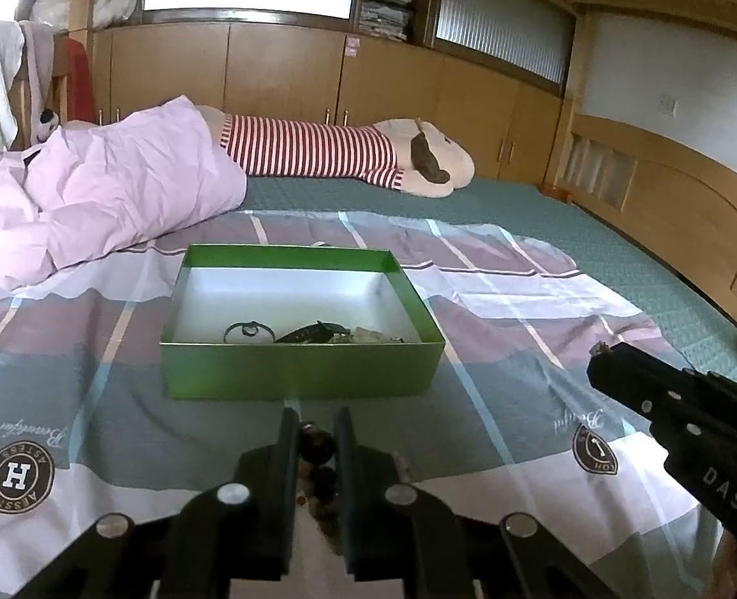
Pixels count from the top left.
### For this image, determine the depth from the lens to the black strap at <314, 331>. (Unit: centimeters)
42.3

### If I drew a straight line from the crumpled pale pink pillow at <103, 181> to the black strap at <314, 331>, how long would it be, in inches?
17.9

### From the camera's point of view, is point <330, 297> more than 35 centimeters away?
yes

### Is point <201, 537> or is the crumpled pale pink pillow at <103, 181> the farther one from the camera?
crumpled pale pink pillow at <103, 181>

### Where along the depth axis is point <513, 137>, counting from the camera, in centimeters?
153.5

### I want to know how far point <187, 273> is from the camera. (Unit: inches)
17.9

